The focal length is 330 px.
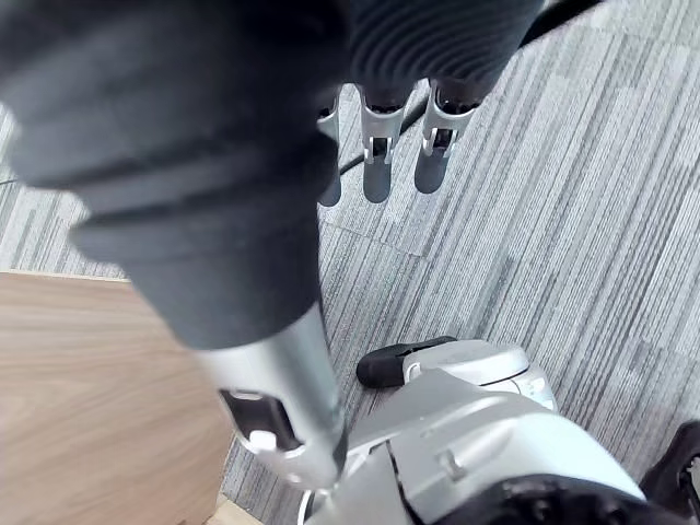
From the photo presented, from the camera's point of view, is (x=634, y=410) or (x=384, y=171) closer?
(x=384, y=171)

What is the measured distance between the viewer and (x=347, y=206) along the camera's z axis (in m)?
0.654

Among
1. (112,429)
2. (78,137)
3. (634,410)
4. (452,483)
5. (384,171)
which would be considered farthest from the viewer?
(634,410)

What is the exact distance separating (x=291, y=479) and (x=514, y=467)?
0.070m

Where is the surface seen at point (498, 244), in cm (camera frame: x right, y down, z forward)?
(27.2, -5.2, 56.7)

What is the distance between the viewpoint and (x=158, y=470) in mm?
483

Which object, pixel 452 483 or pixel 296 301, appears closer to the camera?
pixel 296 301

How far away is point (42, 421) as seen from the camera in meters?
0.325

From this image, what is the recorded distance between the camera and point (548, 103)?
0.563 metres

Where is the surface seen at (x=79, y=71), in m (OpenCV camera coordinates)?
(-0.030, -0.024, 0.039)

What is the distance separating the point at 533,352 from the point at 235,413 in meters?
0.585

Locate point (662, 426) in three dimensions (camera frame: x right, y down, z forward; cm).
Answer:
(48.0, 22.5, 48.1)

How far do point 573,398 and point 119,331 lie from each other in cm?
64.9

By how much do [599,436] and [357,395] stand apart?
38.5 centimetres

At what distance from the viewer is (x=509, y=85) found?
58.5 centimetres

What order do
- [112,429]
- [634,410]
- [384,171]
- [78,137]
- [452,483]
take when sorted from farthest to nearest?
1. [634,410]
2. [112,429]
3. [384,171]
4. [452,483]
5. [78,137]

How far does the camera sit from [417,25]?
2.48 inches

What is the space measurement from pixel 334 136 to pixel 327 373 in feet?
0.289

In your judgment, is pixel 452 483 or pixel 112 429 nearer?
pixel 452 483

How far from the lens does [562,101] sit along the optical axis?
55.7 centimetres

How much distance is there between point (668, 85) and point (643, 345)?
0.413 metres

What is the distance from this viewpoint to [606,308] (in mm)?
515

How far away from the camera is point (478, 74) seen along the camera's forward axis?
7.9 cm
